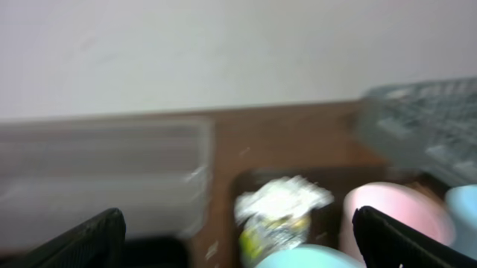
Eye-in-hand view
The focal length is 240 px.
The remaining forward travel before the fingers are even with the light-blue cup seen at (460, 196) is 11 cm.
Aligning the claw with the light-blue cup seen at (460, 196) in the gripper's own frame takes 22 cm right and 9 cm down.
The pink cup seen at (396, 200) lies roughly 21 cm from the fingertips.
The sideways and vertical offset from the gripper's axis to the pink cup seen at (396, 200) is 16 cm right and 9 cm down.
